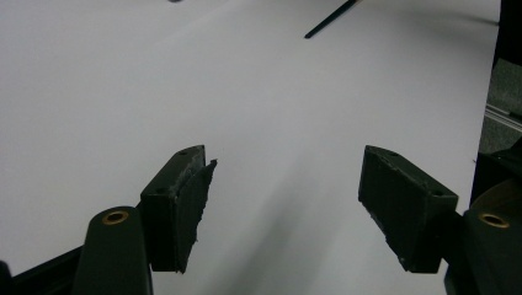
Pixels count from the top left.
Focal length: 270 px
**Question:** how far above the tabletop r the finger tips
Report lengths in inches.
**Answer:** 2.5 inches

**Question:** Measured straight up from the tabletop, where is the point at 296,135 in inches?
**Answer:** 0.0 inches

